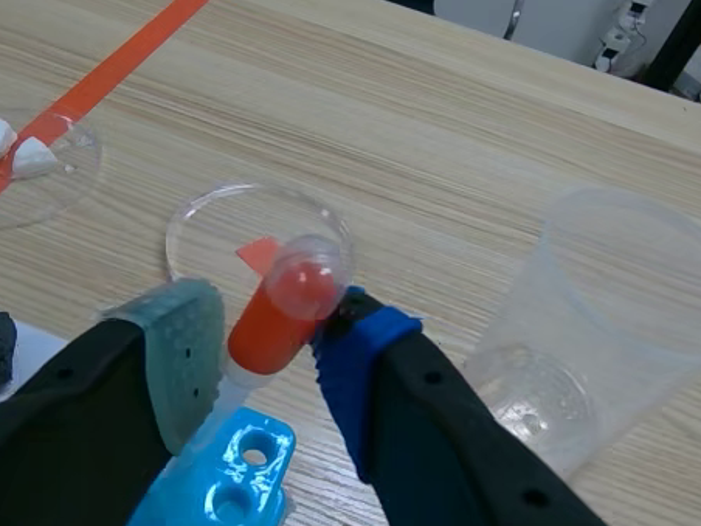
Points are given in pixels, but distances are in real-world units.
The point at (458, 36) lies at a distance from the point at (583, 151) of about 14.2 centimetres.
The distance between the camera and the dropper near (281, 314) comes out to 9.8 centimetres.
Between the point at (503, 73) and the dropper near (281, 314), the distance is 40.9 centimetres.
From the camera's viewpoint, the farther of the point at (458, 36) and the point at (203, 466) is the point at (458, 36).
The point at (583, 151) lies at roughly 41.3 centimetres from the camera.
